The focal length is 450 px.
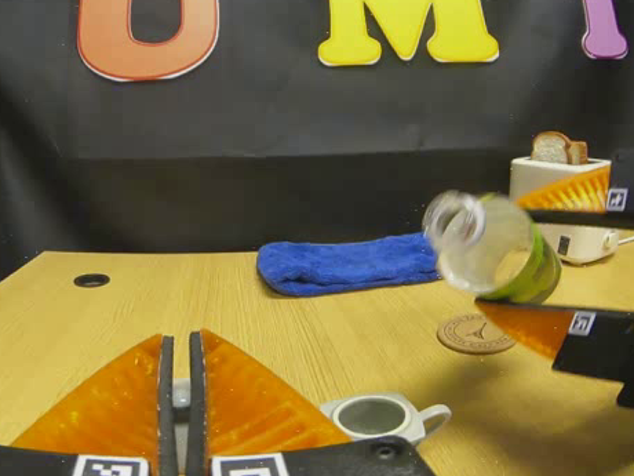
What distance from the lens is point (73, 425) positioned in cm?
8.9

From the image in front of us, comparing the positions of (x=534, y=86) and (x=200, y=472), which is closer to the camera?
(x=200, y=472)

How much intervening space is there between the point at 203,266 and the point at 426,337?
362mm

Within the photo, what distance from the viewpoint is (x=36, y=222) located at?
0.700 m

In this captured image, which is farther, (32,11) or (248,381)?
(32,11)

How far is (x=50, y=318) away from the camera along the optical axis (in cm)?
42.9

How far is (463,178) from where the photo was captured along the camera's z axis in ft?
2.436

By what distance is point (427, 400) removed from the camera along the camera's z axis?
0.331m

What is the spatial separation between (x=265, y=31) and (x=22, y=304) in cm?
60.1

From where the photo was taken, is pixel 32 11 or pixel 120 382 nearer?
pixel 120 382

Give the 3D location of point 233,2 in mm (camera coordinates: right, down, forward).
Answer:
(-119, -449, 635)

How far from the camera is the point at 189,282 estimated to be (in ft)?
1.929

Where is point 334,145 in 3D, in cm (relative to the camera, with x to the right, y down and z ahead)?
(3.1, -16.4, 69.3)

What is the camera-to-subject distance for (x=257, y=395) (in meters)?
0.117

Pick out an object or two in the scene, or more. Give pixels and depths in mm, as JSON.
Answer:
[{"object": "round coaster", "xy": [474, 333], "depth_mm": 429}, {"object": "blue towel", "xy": [343, 261], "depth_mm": 625}, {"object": "table", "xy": [13, 340], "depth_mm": 362}, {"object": "white toaster", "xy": [528, 174], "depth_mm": 650}]

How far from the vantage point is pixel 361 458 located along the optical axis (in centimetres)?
8.2

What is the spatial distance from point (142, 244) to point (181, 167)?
0.568ft

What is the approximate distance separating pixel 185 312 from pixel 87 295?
0.453 ft
